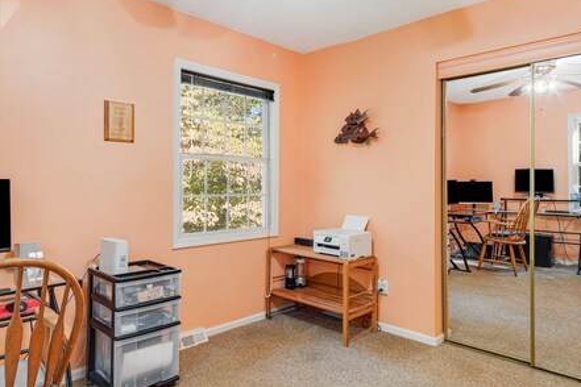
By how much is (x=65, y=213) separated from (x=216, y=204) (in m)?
1.29

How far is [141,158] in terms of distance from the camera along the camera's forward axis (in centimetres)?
284

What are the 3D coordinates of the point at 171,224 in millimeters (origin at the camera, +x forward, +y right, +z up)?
(3029, -910, -236)

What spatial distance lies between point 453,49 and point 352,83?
89 cm

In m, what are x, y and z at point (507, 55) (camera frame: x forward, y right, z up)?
(2.99, 1.50, 0.96)

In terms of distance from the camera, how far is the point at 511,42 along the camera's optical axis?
9.68ft

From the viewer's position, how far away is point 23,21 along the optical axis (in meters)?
2.24

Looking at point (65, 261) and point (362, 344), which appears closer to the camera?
point (65, 261)

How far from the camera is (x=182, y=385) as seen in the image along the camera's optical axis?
97.8 inches

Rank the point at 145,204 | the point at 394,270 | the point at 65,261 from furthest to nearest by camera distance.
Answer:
the point at 394,270
the point at 145,204
the point at 65,261

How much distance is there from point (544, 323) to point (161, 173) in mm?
2879

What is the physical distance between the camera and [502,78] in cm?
309

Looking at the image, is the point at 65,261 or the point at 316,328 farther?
the point at 316,328

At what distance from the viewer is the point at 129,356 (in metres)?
2.28

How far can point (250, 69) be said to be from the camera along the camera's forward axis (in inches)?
142

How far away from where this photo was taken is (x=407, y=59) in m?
3.42

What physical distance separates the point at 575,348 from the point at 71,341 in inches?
122

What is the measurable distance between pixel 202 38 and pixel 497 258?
111 inches

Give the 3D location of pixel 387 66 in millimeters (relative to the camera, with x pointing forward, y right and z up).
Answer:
(3533, 812, 1080)

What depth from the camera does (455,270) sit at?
3.35m

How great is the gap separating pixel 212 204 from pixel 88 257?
45.1 inches

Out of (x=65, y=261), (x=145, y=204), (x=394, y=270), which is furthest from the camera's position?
(x=394, y=270)

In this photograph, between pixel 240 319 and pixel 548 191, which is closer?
pixel 548 191
